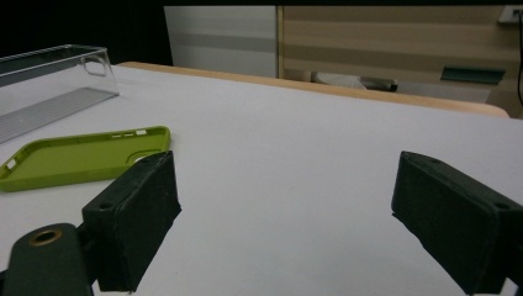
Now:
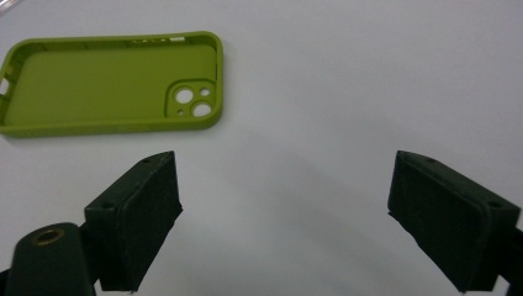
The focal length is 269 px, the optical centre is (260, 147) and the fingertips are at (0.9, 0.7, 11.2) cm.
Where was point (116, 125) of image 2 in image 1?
[88, 173]
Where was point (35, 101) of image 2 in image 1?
[31, 170]
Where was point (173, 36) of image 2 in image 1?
[138, 130]
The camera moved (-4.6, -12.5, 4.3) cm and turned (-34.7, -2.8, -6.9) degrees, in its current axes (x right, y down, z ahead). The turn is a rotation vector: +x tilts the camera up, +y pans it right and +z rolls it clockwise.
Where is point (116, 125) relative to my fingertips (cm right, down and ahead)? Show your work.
Same point in image 1: (88, 173)
Lens distortion: small
Without the rotation = (88, 173) rotated by (34.7, 2.8, 6.9) degrees = (89, -26)
Disparity in y = -26 - 125 = -151 px
Pixels from centre = -26 - 147 = -173 px
Depth = (focal length * move down - pixels from centre * move ahead) / disparity = (269 * (-12.5) - (-173) * 4.3) / (-151) = (-3362.5 - (-743.9)) / (-151) = -2618.6 / (-151) = 17.3 cm
Right of the camera = (x - centre x) * depth / focal length = (116 - 260) * 17.3 / 269 = -9.3 cm
Down from the camera = (y - centre y) * depth / focal length = (125 - 147) * 17.3 / 269 = -1.4 cm
From the fingertips = (right, down, depth) - fingertips = (-9.3, -1.4, 17.3) - (0.9, 0.7, 11.2) = (-10.2, -2.1, 6.1) cm
Would closing now pinch that exact spot? no
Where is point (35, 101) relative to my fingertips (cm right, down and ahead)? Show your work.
Same point in image 1: (31, 170)
Lens distortion: small
Without the rotation = (31, 170) rotated by (34.7, 2.8, 6.9) degrees = (24, -38)
Disparity in y = -38 - 101 = -139 px
Pixels from centre = -38 - 147 = -185 px
Depth = (focal length * move down - pixels from centre * move ahead) / disparity = (269 * (-12.5) - (-185) * 4.3) / (-139) = (-3362.5 - (-795.5)) / (-139) = -2567 / (-139) = 18.5 cm
Right of the camera: about -15.7 cm
Down from the camera: about -3.2 cm
From the fingertips = (right, down, depth) - fingertips = (-15.7, -3.2, 18.5) - (0.9, 0.7, 11.2) = (-16.6, -3.9, 7.3) cm
Would closing now pinch that exact spot? no
